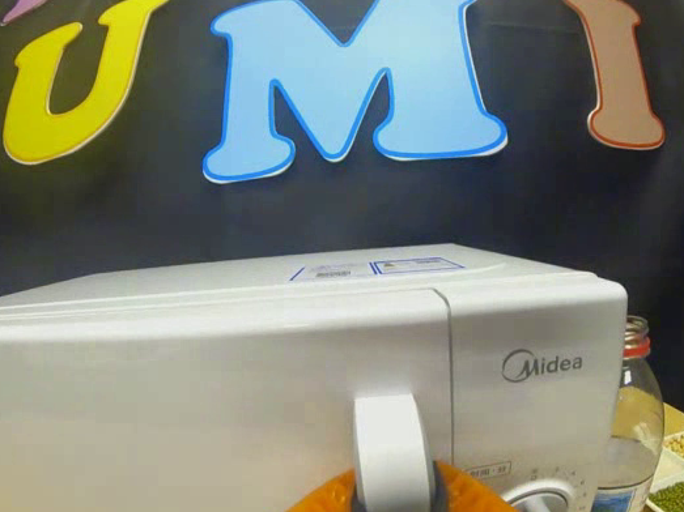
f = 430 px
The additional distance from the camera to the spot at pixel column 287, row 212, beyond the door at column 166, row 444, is 32.9 centimetres.
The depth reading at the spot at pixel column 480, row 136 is 43.8 centimetres.
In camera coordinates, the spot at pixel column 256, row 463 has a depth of 13.9 centimetres.
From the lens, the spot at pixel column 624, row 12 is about 43.1 centimetres away.
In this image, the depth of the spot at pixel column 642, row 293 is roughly 46.4 centimetres.
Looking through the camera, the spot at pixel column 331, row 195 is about 46.2 centimetres away.
